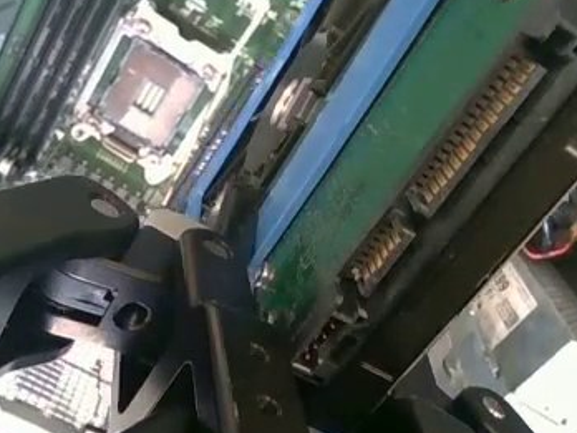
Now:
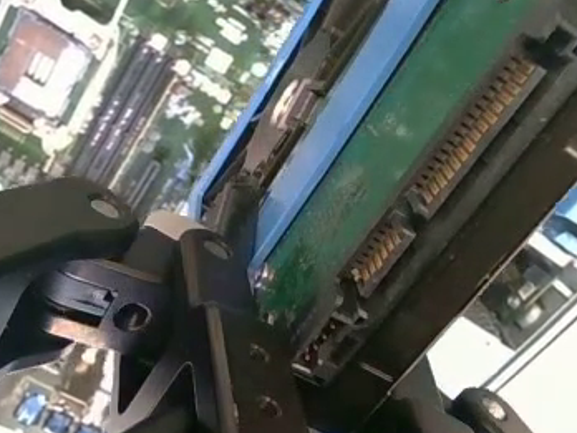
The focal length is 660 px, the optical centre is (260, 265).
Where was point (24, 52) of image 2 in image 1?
[134, 81]
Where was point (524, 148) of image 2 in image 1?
moved
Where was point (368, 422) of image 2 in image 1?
on the gripper
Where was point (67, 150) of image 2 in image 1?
[170, 179]
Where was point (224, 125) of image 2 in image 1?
hidden
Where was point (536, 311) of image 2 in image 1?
out of view
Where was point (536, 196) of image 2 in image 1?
on the gripper
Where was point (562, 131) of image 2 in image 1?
on the gripper
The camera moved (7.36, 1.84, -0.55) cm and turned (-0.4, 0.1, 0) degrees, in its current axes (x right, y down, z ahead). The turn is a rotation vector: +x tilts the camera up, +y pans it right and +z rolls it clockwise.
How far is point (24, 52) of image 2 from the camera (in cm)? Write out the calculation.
In image 1: (134, 81)
Lens distortion: small
With the camera's turn undone = (134, 81) rotated by (0.4, -0.1, 0) degrees = (133, 76)
Shift in x = 133 - 24 = 109 px
Pixels from centre = 133 - 260 = -127 px
Depth = (focal length × move right - pixels from centre × move ahead) / shift = (660 × 7.36 - (-127) × (-0.55)) / 109 = (4857.6 - 69.85) / 109 = 4787.75 / 109 = 43.9 cm
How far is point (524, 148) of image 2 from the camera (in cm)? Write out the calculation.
In image 1: it moved, so can't triangulate
Depth ≈ 9.1 cm
